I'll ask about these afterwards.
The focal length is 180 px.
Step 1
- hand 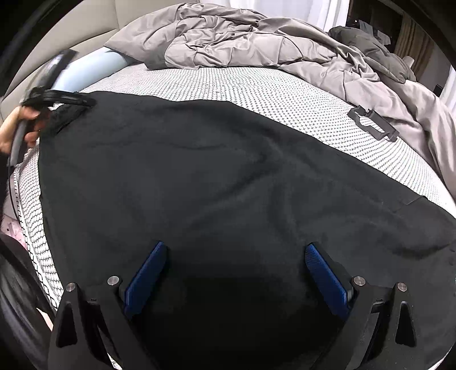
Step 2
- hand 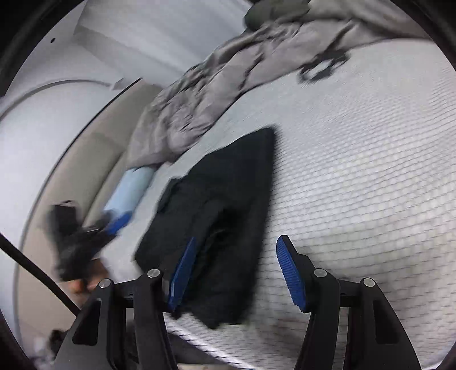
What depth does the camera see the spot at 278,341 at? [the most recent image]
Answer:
0.121 metres
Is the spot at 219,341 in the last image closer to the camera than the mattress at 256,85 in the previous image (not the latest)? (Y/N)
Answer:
Y
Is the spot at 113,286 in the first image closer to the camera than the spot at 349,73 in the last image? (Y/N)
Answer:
Y
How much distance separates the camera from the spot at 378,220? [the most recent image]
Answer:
0.119 metres
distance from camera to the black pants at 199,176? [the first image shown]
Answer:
0.146 metres
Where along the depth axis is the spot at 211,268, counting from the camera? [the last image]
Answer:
0.207 metres
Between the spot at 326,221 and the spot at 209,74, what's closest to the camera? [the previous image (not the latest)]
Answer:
The spot at 326,221
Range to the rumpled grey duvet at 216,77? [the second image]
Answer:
0.570 metres
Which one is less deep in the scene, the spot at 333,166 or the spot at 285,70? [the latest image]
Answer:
The spot at 333,166
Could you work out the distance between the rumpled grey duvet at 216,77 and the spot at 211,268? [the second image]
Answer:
0.662 metres
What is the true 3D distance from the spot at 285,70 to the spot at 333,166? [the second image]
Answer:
0.404 metres
